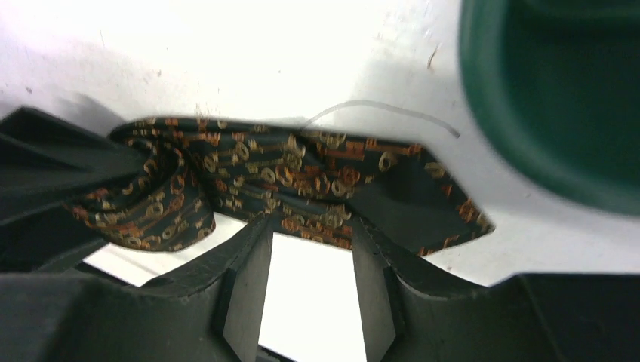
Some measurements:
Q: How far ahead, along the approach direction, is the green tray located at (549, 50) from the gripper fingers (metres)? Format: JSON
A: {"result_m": 0.022}
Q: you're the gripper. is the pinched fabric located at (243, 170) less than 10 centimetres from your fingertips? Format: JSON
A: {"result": true}
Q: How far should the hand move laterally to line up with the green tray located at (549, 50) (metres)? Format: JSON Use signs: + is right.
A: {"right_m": 0.082}
